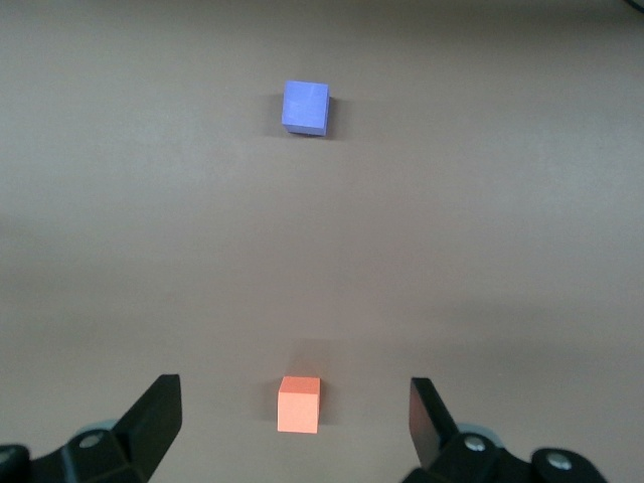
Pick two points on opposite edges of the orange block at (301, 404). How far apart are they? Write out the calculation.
Actual size: about 6.5 cm
Edges: (276, 403), (319, 405)
Size in the image = sqrt((319 - 276)^2 + (405 - 403)^2) = 43 px
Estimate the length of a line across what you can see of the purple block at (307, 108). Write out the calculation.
Actual size: about 6.4 cm
Edges: (282, 106), (328, 110)
Size in the image = sqrt((328 - 282)^2 + (110 - 106)^2) = 46 px
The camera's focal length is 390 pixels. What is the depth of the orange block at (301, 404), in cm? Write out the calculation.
Distance from the camera = focal length * actual size / size in the image = 390 * 6.5 / 43 = 59.0 cm
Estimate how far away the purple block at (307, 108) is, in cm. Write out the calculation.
Distance from the camera = focal length * actual size / size in the image = 390 * 6.4 / 46 = 54.3 cm
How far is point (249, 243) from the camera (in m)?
0.622
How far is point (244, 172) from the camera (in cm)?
61.1
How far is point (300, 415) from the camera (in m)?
0.593
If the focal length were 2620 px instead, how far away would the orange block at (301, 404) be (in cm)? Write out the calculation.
Distance from the camera = focal length * actual size / size in the image = 2620 * 6.5 / 43 = 396.0 cm
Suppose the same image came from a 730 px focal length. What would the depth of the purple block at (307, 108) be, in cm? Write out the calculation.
Distance from the camera = focal length * actual size / size in the image = 730 * 6.4 / 46 = 101.6 cm
